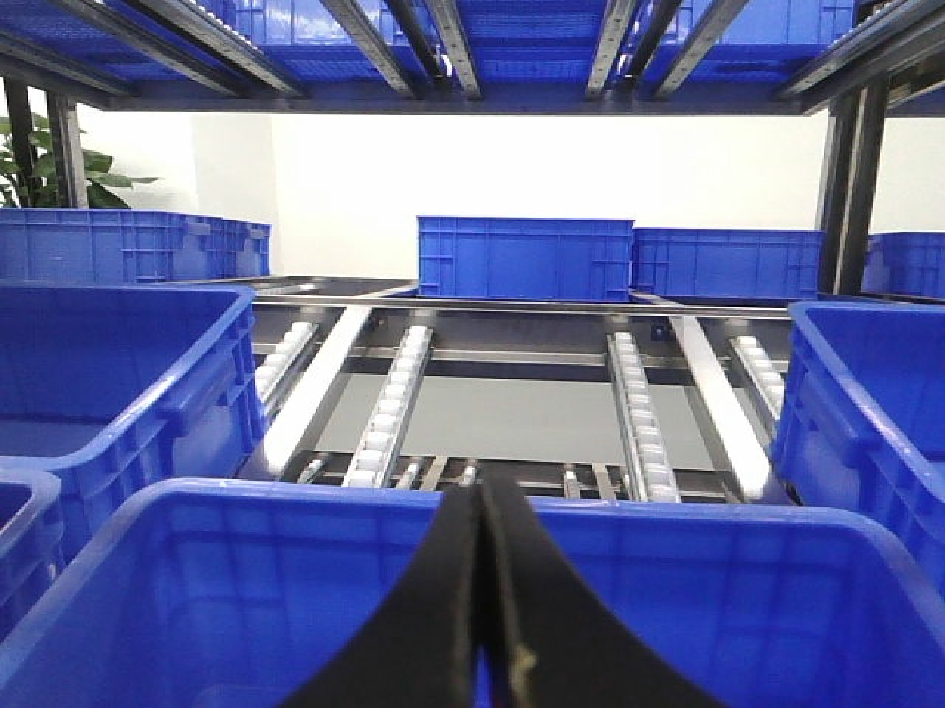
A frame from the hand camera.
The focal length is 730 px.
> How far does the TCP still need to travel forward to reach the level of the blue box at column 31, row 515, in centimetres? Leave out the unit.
25.4
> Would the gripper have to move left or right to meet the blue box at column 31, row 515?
left
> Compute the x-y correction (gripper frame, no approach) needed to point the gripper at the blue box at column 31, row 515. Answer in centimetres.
25.2 to the left, then 17.0 down
